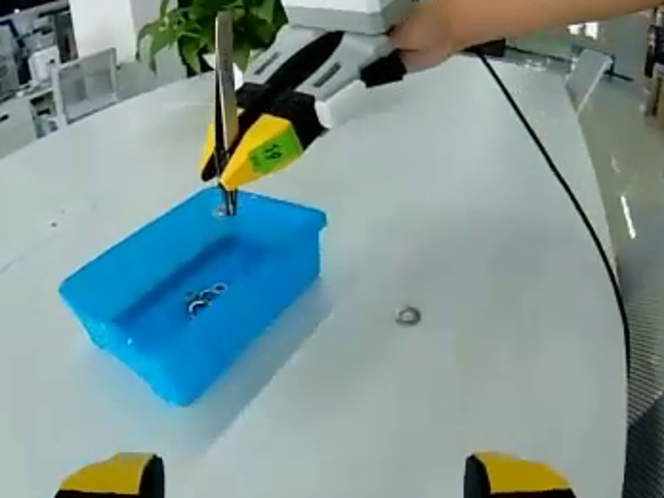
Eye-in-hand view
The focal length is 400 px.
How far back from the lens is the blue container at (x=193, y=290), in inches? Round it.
12 in.

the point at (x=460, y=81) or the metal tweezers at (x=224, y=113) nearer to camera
The metal tweezers at (x=224, y=113).

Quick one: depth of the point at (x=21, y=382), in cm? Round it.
22 cm.

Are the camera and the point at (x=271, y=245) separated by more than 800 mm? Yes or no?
No.

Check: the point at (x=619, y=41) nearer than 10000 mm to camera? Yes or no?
Yes.

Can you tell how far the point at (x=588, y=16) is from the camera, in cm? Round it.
24 cm.

